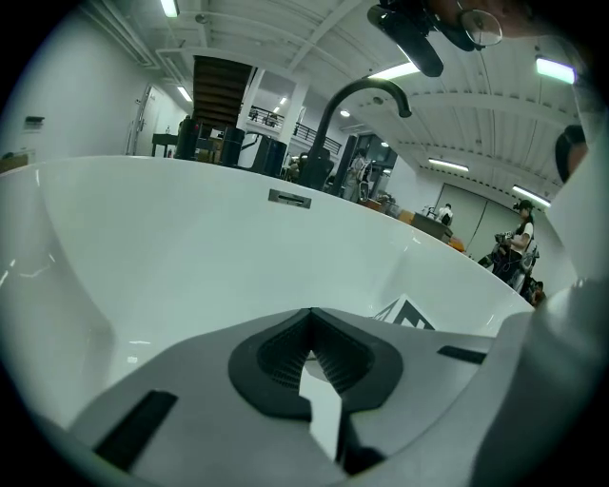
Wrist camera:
Checking: how far is the surface at x=261, y=300 from my camera right now? Round it. Tell me briefly.
It's about 39 centimetres away.
Please determine how far apart the surface at x=261, y=300 and the surface at x=371, y=231 are. Round it. Tell me briefly.
It's about 45 centimetres.
Which one is closer to the lens, the surface at x=410, y=153 or the surface at x=217, y=118, in this image? Tell me briefly.
The closer one is the surface at x=217, y=118.
I want to know how far the surface at x=300, y=219 is from the camera. Round it. Tell me briefly.
Estimated at 36 centimetres.
